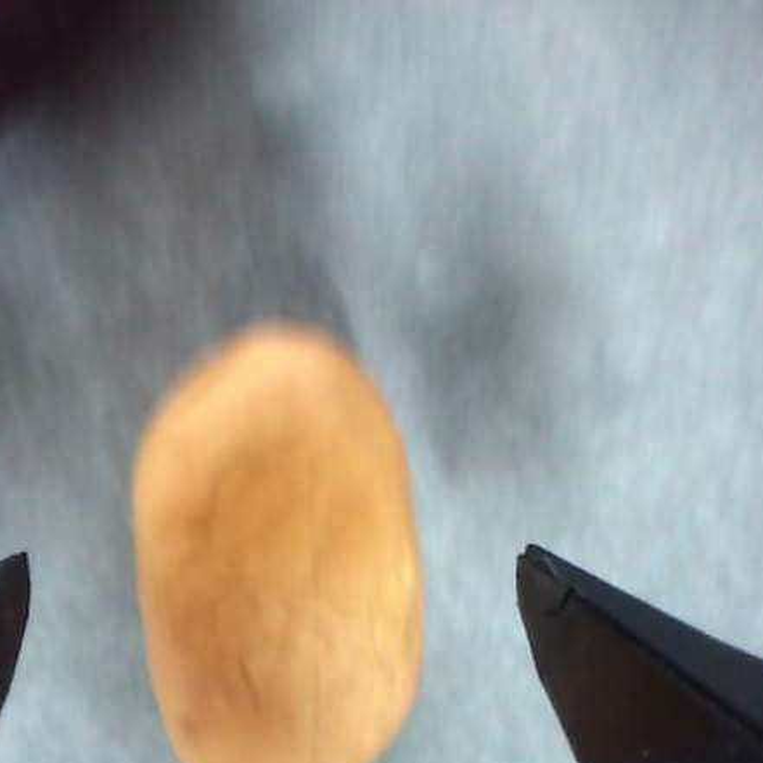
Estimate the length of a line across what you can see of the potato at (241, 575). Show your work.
Actual size ~ 5.2 cm
Edges: (140, 588), (418, 553)
Size in the image = sqrt((418 - 140)**2 + (588 - 553)**2) = 280 px
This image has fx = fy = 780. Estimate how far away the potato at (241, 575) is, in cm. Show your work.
Distance from the camera = focal length * actual size / size in the image = 780 * 5.2 / 280 = 14.5 cm
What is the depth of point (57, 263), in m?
0.194
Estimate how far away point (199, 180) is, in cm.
19.4
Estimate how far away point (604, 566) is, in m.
0.191
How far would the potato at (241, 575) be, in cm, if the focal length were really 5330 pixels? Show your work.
Distance from the camera = focal length * actual size / size in the image = 5330 * 5.2 / 280 = 99.0 cm
